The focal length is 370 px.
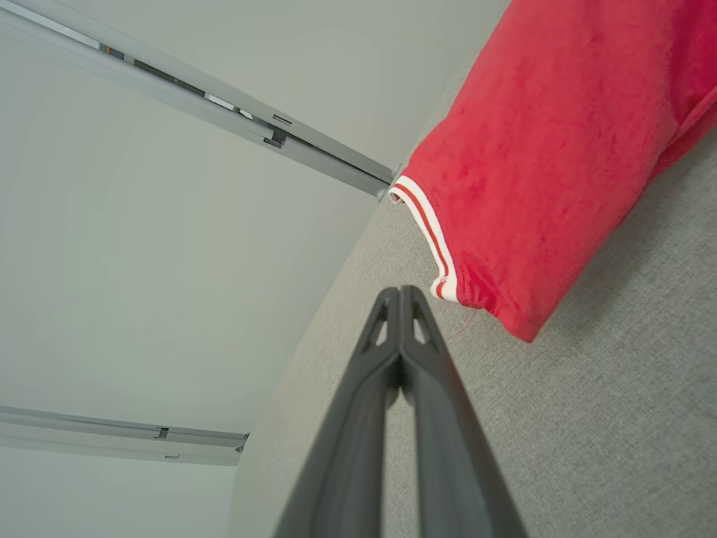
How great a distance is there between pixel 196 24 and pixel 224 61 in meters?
0.067

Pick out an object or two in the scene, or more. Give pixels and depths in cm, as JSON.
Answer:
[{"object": "red knit garment", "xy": [552, 149], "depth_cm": 16.4}]

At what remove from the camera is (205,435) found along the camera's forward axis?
1.238 meters

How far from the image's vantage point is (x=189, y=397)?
1.186 metres

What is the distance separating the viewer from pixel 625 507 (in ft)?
0.487

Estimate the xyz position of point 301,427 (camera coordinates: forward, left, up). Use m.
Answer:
(0.459, 0.070, -0.194)

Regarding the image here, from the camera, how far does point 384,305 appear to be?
0.101 metres

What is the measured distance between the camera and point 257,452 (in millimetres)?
594

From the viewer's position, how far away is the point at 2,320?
908 mm

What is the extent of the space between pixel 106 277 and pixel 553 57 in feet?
3.164

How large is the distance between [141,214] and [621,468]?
0.887 metres

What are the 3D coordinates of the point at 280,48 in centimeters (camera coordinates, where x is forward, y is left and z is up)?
(65.4, 13.7, 39.0)

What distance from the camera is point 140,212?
31.41 inches

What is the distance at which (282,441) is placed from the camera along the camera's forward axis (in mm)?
504

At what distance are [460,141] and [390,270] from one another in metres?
0.188

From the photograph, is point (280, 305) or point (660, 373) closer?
point (660, 373)

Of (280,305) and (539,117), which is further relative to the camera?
(280,305)

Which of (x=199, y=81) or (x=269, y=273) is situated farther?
(x=269, y=273)
